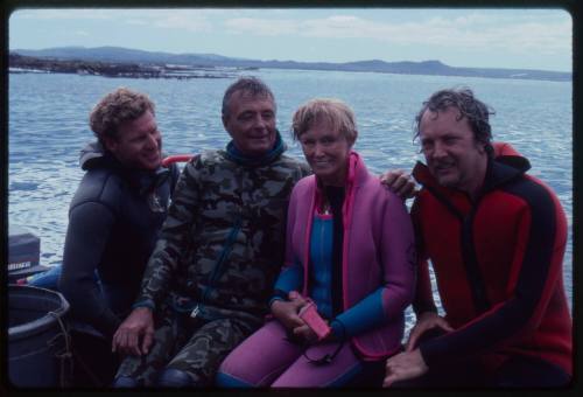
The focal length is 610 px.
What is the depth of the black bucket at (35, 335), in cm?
235.5
